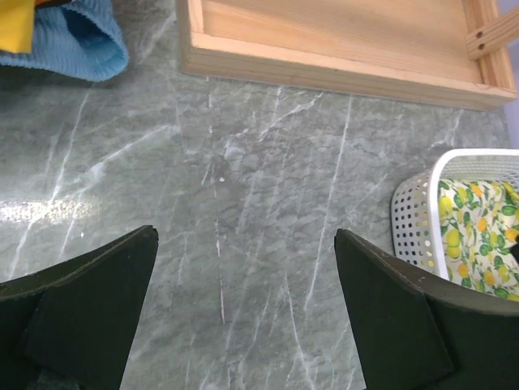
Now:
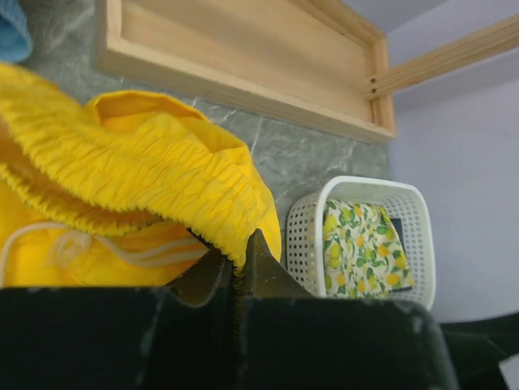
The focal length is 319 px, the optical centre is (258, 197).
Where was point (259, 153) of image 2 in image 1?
[353, 136]
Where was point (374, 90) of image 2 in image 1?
[481, 46]
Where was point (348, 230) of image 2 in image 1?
[466, 213]
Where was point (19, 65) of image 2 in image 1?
[119, 78]
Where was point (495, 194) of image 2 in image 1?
out of view
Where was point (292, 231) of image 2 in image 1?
[398, 218]
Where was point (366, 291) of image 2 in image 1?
[496, 284]
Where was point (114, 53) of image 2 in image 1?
[200, 50]
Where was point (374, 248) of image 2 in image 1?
[500, 232]
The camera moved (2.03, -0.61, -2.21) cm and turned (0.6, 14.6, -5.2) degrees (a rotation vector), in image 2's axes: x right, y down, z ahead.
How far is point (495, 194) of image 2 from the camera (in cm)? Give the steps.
In image 1: out of view, so can't triangulate
Depth by eye ≈ 61.2 cm
